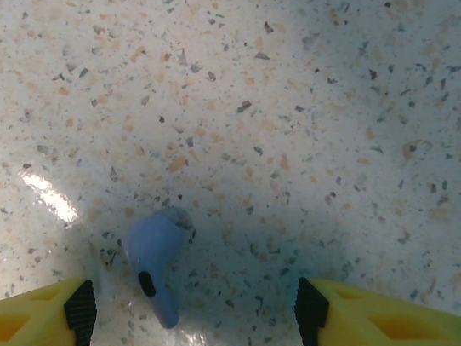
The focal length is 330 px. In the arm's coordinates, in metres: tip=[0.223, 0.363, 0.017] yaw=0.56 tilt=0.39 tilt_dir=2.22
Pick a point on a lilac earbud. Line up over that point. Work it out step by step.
Lilac earbud: at (151, 244)
Where the gripper would land: (195, 287)
Error right in the image ≈ -0.012 m
Error up in the image ≈ 0.015 m
Image right, in the arm's axes = (cos(yaw), sin(yaw)) = (cos(0.56), sin(0.56)) = (0.847, 0.531)
Image up, in the arm's axes = (-sin(yaw), cos(yaw)) = (-0.531, 0.847)
Move = error right · image right + error up · image up = -0.012 · (0.847, 0.531) + 0.015 · (-0.531, 0.847) = (-0.018, 0.006) m
Goal = tip + move = (0.223, 0.363) + (-0.018, 0.006) = (0.205, 0.369) m
Length of the move = √((-0.018)² + 0.006²) = 0.019 m
Lined up to begin with (within 0.02 m)? 0.019 < 0.02, so yes
